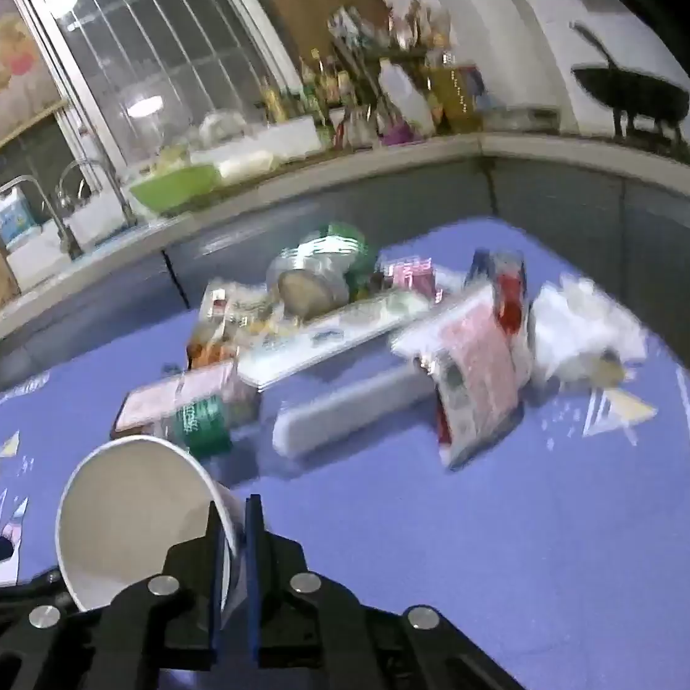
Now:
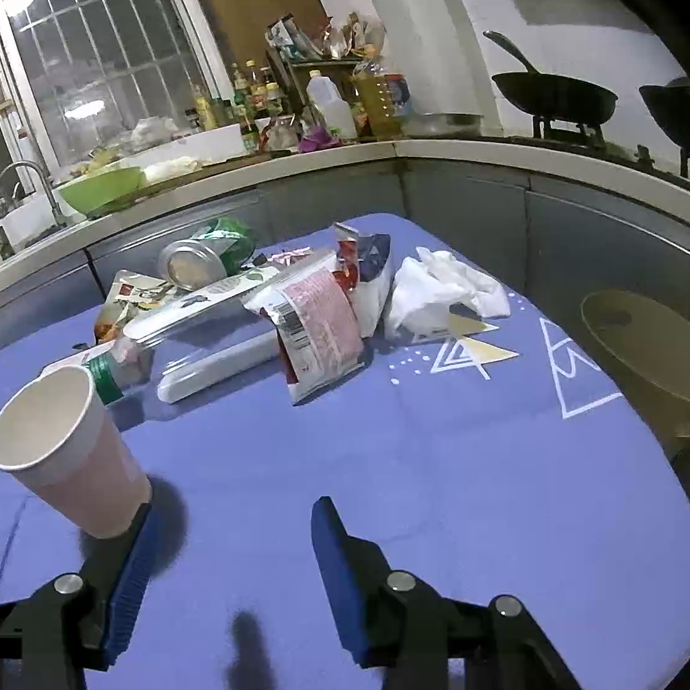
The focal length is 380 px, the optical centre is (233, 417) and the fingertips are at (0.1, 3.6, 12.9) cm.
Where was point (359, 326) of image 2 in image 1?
[516, 377]
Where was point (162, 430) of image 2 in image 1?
[284, 490]
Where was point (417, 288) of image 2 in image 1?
[565, 328]
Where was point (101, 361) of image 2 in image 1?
[210, 405]
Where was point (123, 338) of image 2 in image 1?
[229, 369]
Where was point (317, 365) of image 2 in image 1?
[475, 424]
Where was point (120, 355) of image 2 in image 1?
[225, 391]
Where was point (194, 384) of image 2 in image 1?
[320, 433]
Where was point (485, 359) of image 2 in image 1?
[631, 417]
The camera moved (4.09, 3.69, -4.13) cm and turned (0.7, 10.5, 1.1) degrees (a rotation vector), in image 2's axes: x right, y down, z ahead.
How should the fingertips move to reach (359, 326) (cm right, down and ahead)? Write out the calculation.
Match in image 1: (516, 377)
Lens distortion: too large to triangulate
Depth by eye ~ 24.2 cm
Right of the camera ~ 8.5 cm
Down from the camera ~ -6.1 cm
From the fingertips = (right, down, depth) - fingertips = (8.5, -6.1, 24.2) - (0.1, 3.6, 12.9) = (8.4, -9.7, 11.3) cm
Between the fingers? no
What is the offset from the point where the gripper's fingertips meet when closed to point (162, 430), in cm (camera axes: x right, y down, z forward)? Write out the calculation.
Match in image 1: (284, 490)
Lens distortion: small
With the camera's turn undone = (284, 490) rotated by (-0.7, -10.5, -1.1) degrees = (216, 494)
Parallax in y = 494 - 430 = 64 px
Pixels from centre = 494 - 417 = 77 px
Depth = (focal length * move down - pixels from centre * move ahead) / parallax = (380 * 3.69 - 77 * (-4.13)) / 64 = (1402.2 - (-318.01)) / 64 = 1720.21 / 64 = 26.9 cm
Right of the camera = (x - centre x) * depth / focal length = (162 - 233) * 26.9 / 380 = -5.0 cm
Down from the camera = (y - centre y) * depth / focal length = (430 - 417) * 26.9 / 380 = 0.9 cm
From the fingertips = (right, down, depth) - fingertips = (-5.0, 0.9, 26.9) - (0.1, 3.6, 12.9) = (-5.1, -2.7, 14.0) cm
Between the fingers? no
